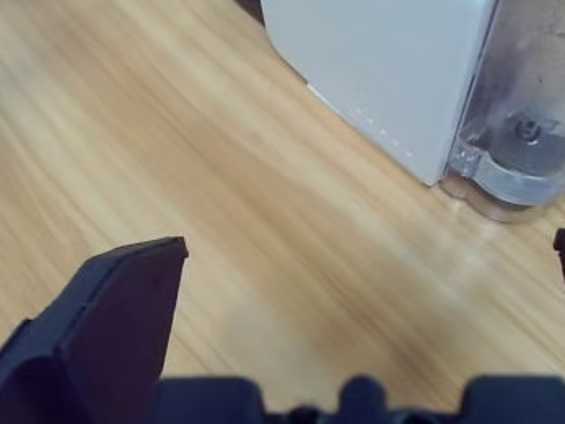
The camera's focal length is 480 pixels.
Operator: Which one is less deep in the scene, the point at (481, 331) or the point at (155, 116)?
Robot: point at (481, 331)
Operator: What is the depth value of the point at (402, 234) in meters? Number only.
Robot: 0.305
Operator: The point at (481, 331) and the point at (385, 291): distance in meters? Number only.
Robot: 0.062
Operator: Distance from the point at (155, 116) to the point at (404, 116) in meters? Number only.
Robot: 0.182
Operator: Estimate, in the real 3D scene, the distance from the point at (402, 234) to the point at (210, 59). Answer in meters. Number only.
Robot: 0.204
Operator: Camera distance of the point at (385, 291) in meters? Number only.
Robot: 0.288
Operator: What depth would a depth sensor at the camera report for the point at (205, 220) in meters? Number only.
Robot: 0.326
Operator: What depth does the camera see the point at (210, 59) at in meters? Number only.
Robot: 0.396
